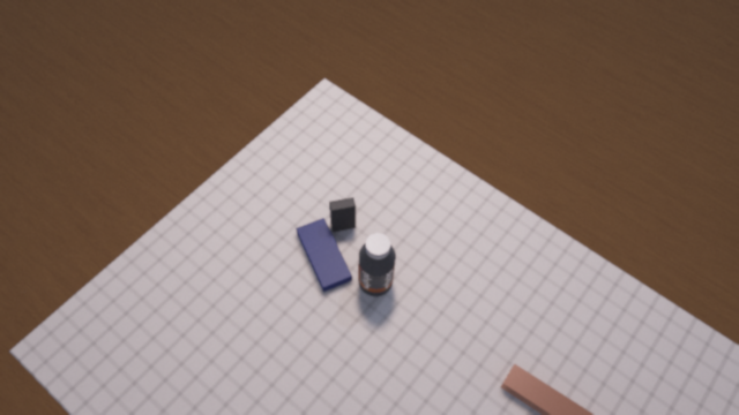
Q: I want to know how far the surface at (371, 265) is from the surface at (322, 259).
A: around 10.3 cm
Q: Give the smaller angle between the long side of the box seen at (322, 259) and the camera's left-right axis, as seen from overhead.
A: around 65°
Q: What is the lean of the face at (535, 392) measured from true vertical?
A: around 90°
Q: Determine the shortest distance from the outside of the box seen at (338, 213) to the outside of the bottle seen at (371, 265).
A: around 6.3 cm
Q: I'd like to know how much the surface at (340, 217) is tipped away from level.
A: around 90°
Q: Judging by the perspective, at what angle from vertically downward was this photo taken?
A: around 31°
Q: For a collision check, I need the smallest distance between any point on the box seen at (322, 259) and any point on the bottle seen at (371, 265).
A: around 0.8 cm
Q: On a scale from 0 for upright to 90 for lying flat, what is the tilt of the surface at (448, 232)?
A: around 90°
